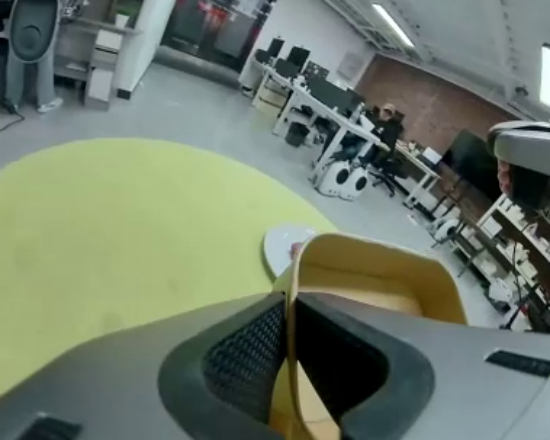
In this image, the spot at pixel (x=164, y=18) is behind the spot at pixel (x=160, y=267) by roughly 194 centimeters.
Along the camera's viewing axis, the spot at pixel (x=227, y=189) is 39 centimeters out.
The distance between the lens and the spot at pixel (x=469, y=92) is 303 centimeters.
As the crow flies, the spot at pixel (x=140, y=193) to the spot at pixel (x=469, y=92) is 556 centimeters.
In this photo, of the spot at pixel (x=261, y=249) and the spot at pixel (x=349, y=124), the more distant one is the spot at pixel (x=349, y=124).
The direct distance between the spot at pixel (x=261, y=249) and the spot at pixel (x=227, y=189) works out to 14 centimeters.
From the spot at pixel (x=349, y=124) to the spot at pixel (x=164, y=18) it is 300 centimeters.
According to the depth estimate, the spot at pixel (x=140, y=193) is 28 centimeters from the camera.
